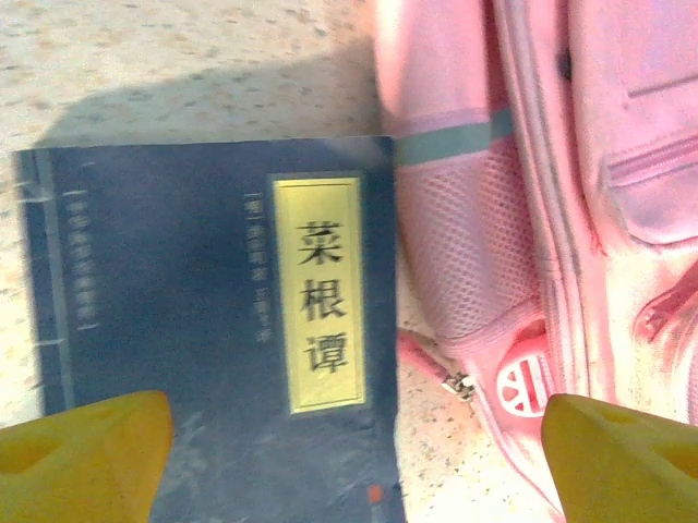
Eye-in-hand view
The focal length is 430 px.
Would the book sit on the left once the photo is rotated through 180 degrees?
no
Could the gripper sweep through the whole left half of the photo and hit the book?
yes
